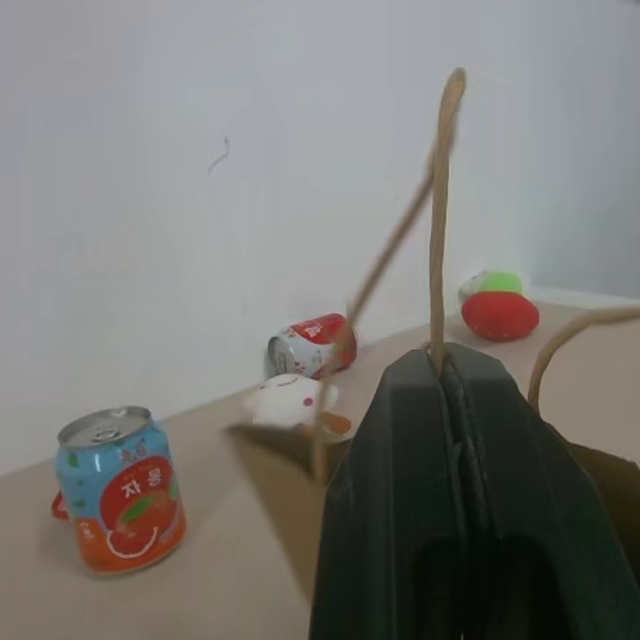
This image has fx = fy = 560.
What's your best estimate of how long the juice can is? Give it in centimeters.
10.1
